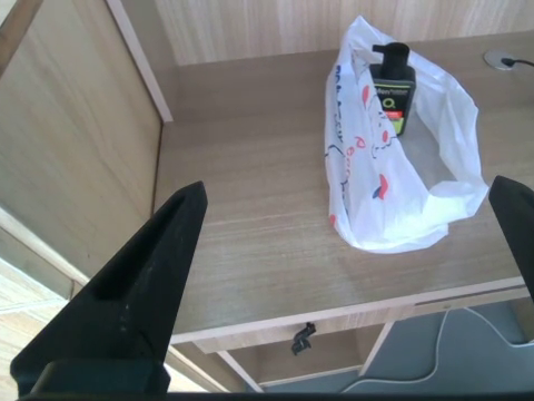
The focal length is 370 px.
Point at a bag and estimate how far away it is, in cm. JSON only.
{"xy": [397, 202], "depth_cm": 32.8}
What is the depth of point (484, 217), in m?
0.453
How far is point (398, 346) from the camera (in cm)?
101.9
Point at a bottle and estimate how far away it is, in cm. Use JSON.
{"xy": [393, 74], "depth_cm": 44.5}
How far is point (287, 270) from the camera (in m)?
0.415
